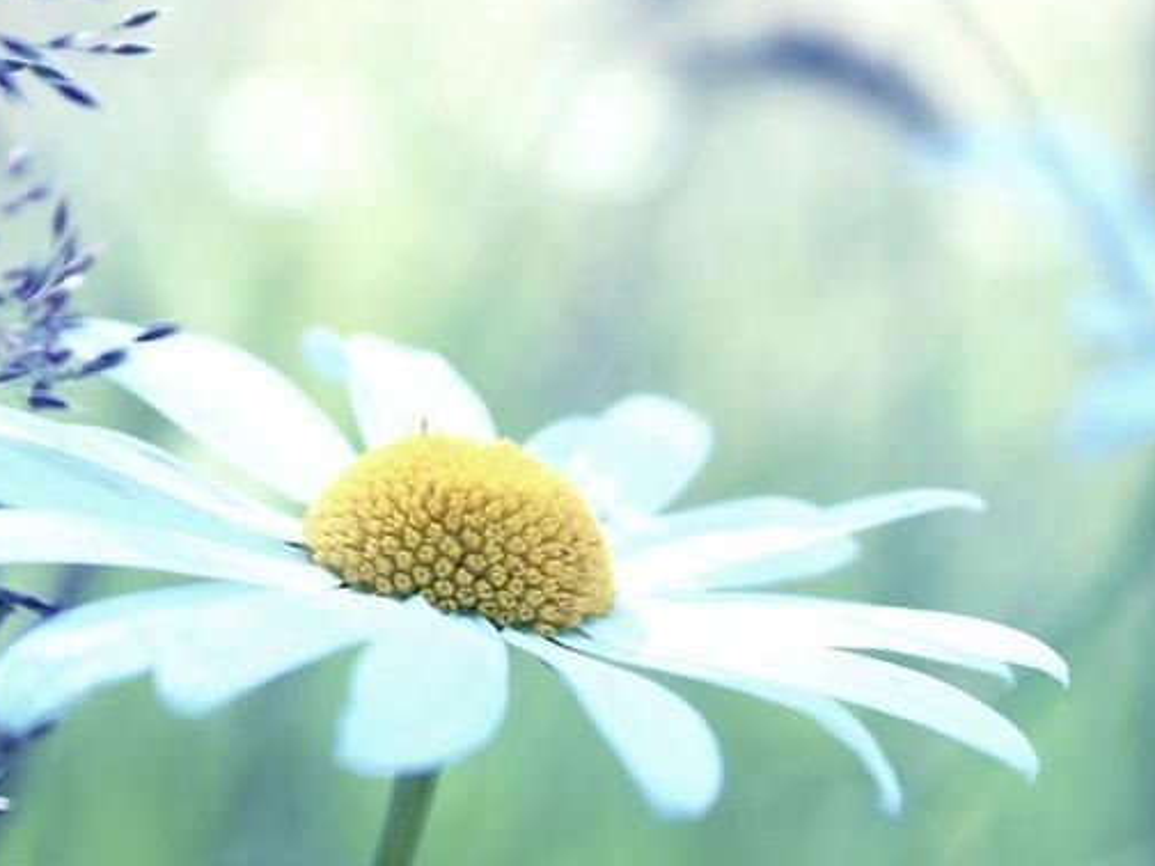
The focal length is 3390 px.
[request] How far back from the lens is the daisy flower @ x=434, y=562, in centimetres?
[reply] Close to 15.3 cm.
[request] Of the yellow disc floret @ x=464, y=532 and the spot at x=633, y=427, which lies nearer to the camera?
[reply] The yellow disc floret @ x=464, y=532, I think.
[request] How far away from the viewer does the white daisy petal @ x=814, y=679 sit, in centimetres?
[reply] I'd say 14.1 cm.
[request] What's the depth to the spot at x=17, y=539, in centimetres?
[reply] Looks like 13.2 cm.
